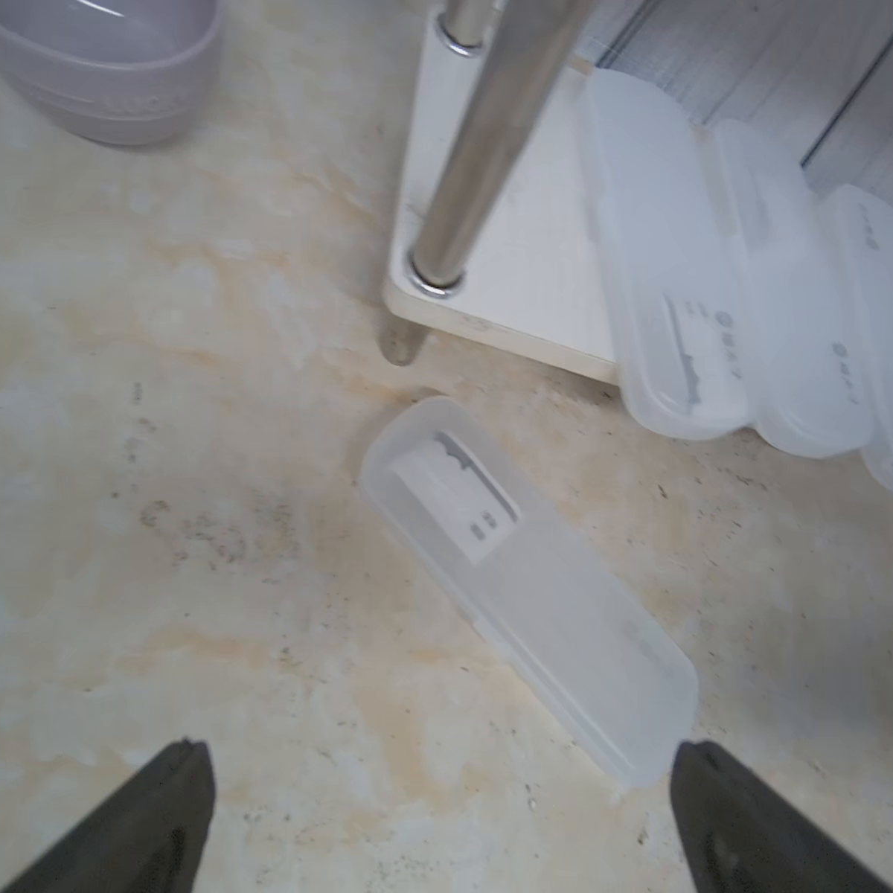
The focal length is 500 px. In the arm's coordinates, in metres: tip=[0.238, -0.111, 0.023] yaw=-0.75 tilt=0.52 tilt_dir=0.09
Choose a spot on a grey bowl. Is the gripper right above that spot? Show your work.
Grey bowl: pixel (85, 82)
Spot straight below the gripper: (308, 553)
Error right in the image: about -0.094 m
Error up in the image: about 0.212 m
Image right, in the arm's axes = (cos(yaw), sin(yaw)) = (cos(-0.75), sin(-0.75)) = (0.732, -0.682)
Image up, in the arm's axes = (-sin(yaw), cos(yaw)) = (0.682, 0.732)
Move = error right * image right + error up * image up = -0.094 * (0.732, -0.682) + 0.212 * (0.682, 0.732) = (0.076, 0.219) m
New position = tip + move = (0.238, -0.111) + (0.076, 0.219) = (0.314, 0.108) m
Length of the move = sqrt(0.076^2 + 0.219^2) = 0.232 m
Lined up (within 0.02 m)? 0.232 >= 0.02, so no
